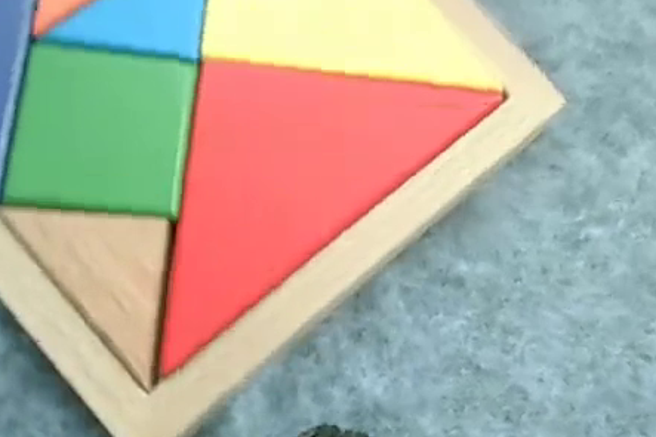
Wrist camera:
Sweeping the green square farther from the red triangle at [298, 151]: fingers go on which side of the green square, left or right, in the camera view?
right

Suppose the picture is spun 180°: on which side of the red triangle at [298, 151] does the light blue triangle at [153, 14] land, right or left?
right

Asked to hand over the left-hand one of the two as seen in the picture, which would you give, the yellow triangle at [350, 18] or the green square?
the green square

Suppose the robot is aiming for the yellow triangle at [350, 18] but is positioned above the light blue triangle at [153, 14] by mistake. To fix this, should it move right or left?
right

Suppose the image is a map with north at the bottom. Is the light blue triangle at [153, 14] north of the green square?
no

